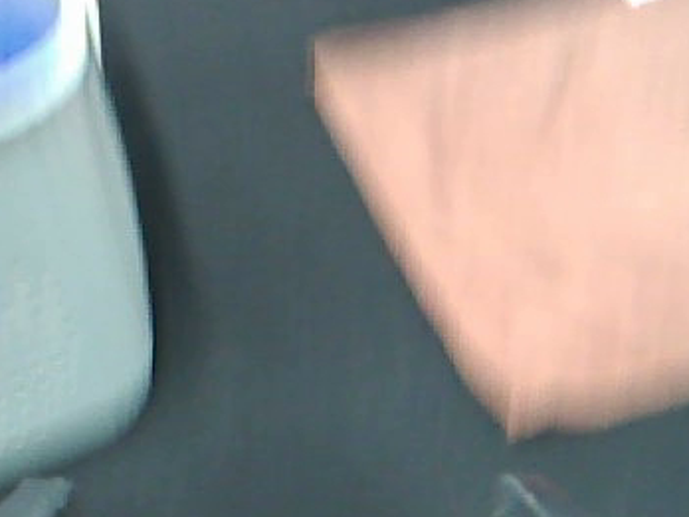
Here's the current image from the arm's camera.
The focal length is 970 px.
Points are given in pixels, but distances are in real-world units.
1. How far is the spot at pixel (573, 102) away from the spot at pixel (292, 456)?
31.5 centimetres
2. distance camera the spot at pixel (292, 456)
46.3 centimetres
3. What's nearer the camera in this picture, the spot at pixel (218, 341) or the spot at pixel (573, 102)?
The spot at pixel (218, 341)
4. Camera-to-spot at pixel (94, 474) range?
46.3 centimetres
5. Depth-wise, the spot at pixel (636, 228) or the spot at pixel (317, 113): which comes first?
The spot at pixel (636, 228)
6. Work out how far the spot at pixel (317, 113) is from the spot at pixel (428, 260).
16.1 centimetres
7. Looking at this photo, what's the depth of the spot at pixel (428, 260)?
55.1 centimetres
